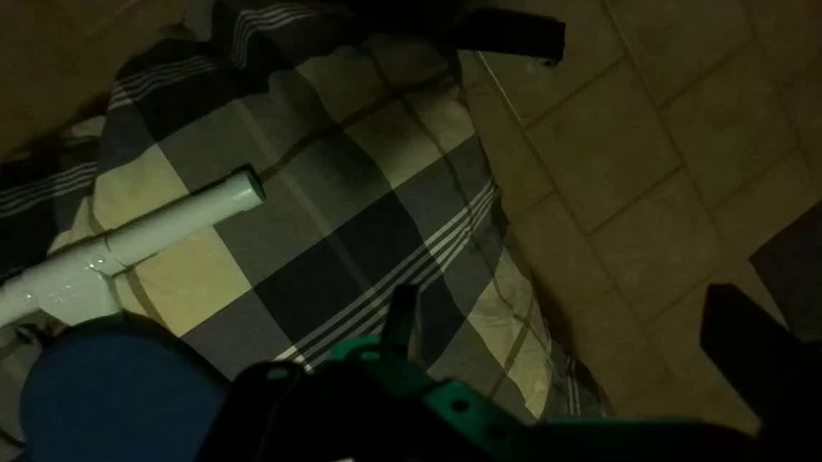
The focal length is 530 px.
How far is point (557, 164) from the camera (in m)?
1.324
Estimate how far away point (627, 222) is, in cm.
139.8
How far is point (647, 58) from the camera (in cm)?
130.6
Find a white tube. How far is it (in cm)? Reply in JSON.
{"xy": [196, 211], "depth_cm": 45.4}
